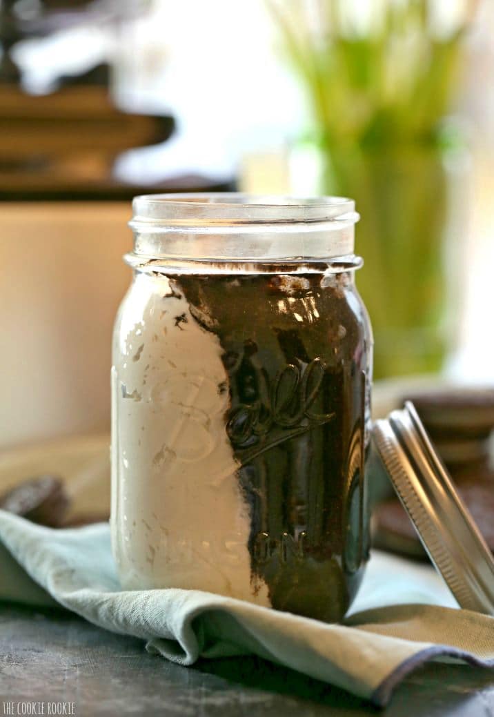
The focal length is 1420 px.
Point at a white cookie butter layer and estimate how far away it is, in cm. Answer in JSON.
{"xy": [174, 453], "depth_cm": 43.6}
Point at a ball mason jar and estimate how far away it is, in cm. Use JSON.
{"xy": [243, 403], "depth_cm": 43.2}
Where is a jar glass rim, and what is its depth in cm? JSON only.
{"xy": [240, 209], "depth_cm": 44.0}
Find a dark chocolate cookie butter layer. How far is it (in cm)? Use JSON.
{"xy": [297, 427], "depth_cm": 43.6}
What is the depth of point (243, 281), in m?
0.434
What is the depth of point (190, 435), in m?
0.435
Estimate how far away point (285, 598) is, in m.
0.443
